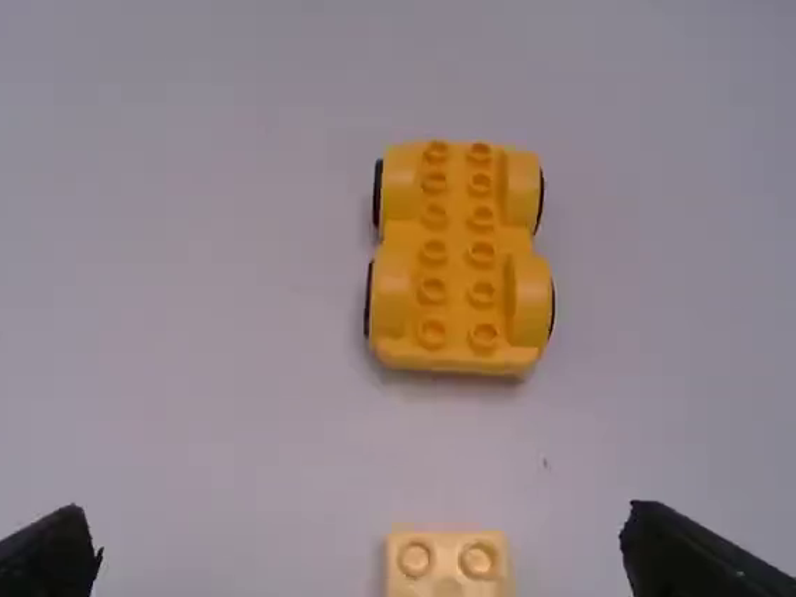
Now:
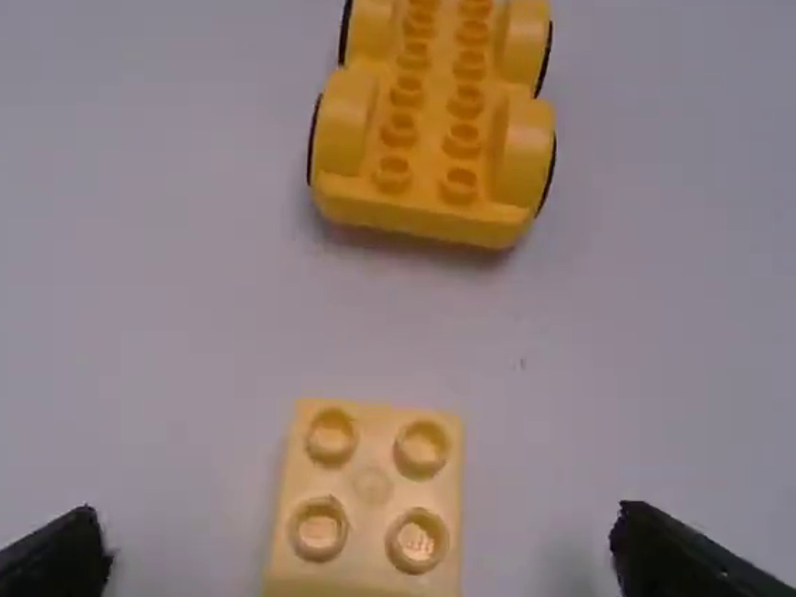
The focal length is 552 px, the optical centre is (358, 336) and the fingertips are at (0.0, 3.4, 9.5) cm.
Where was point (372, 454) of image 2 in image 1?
[445, 568]
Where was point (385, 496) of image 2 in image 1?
out of view
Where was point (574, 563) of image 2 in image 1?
out of view
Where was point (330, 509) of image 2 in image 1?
out of view
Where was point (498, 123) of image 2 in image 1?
[508, 277]
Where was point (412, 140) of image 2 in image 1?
[443, 299]
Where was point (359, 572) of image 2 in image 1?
out of view
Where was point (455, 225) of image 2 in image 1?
[484, 367]
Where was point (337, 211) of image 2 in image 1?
[391, 361]
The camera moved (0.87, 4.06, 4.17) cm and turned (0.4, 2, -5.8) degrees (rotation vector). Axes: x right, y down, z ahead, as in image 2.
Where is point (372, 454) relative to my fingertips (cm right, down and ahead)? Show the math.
In image 1: (445, 568)
Lens distortion: small
With the camera's turn undone = (445, 568) rotated by (-0.4, -2, 5.8) degrees = (402, 578)
Shift in y = 578 - 454 = 124 px
Pixels from centre = 578 - 336 = 242 px
Depth = (focal length * move down - pixels from centre * move ahead) / shift = (552 * 4.06 - 242 * 4.17) / 124 = (2241.12 - 1009.14) / 124 = 1231.98 / 124 = 9.9 cm
Right of the camera = (x - centre x) * depth / focal length = (372 - 358) * 9.9 / 552 = 0.3 cm
Down from the camera = (y - centre y) * depth / focal length = (454 - 336) * 9.9 / 552 = 2.1 cm
From the fingertips = (right, down, depth) - fingertips = (0.3, 2.1, 9.9) - (0.0, 3.4, 9.5) = (0.3, -1.3, 0.4) cm
Would the fingertips close on that exact spot? maybe
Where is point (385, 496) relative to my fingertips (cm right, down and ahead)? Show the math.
In image 1: out of view, so can't triangulate
Depth: about 9.2 cm
Right of the camera = (x - centre x) * depth / focal length = (385 - 358) * 9.2 / 552 = 0.4 cm
Down from the camera = (y - centre y) * depth / focal length = (496 - 336) * 9.2 / 552 = 2.7 cm
From the fingertips = (right, down, depth) - fingertips = (0.4, 2.7, 9.2) - (0.0, 3.4, 9.5) = (0.4, -0.7, -0.3) cm
Would the fingertips close on that exact spot? yes
